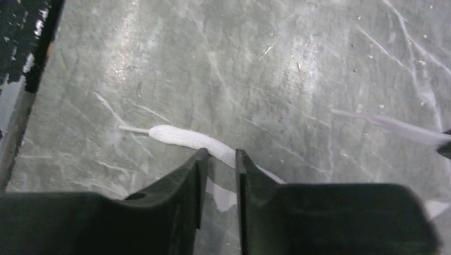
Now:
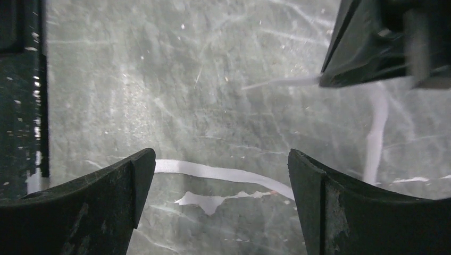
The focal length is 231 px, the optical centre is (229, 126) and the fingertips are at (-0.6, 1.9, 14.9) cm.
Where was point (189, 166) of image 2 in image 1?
[222, 149]
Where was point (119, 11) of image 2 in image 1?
out of view
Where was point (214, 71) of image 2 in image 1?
[289, 50]
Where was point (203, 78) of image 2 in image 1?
[274, 53]
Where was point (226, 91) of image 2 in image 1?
[294, 79]
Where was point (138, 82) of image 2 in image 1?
[196, 22]
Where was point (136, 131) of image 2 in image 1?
[172, 82]
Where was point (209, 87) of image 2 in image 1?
[277, 67]
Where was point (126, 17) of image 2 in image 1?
out of view
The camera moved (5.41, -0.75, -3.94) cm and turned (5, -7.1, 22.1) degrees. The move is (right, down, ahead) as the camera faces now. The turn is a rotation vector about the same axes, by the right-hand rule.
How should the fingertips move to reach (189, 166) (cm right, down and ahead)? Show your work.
In image 1: (222, 149)
Lens distortion: small
With the camera's turn undone = (222, 149) rotated by (-5, 7.1, -22.1) degrees = (263, 165)
Parallax in x = 263 - 189 = 74 px
Pixels from centre = 263 - 229 = 34 px
Depth = (focal length · move right - pixels from centre · move ahead) / parallax = (231 · 5.41 - 34 · (-3.94)) / 74 = (1249.71 - (-133.96)) / 74 = 1383.67 / 74 = 18.7 cm
Right of the camera = (x - centre x) · depth / focal length = (189 - 229) · 18.7 / 231 = -3.2 cm
Down from the camera = (y - centre y) · depth / focal length = (166 - 126) · 18.7 / 231 = 3.2 cm
Offset = (right, down, depth) - fingertips = (-3.2, 3.2, 18.7) - (-0.6, 1.9, 14.9) = (-2.6, 1.3, 3.8) cm
Between the fingers? no
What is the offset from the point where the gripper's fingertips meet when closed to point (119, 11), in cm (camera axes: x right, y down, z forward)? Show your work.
In image 1: out of view, so can't triangulate
Estimated depth ≈ 20.2 cm
Right of the camera ≈ -9.7 cm
Down from the camera ≈ -10.2 cm
Offset = (right, down, depth) - fingertips = (-9.7, -10.2, 20.2) - (-0.6, 1.9, 14.9) = (-9.1, -12.1, 5.3) cm
Between the fingers? no
